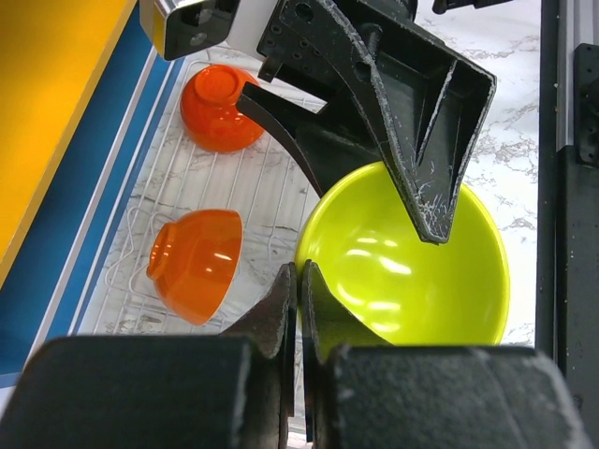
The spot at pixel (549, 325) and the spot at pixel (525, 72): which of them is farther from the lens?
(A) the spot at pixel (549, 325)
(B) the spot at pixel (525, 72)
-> B
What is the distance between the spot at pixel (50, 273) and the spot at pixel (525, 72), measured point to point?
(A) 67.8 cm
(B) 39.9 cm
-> A
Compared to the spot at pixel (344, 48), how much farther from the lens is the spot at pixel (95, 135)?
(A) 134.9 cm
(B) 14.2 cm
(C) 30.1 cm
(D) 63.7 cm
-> C
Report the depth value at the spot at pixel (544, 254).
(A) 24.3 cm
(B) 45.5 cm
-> B
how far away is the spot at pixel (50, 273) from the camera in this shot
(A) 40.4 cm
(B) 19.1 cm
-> A
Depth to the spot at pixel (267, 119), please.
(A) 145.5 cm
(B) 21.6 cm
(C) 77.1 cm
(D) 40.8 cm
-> B
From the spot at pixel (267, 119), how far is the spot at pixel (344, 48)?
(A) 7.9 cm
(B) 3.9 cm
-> A
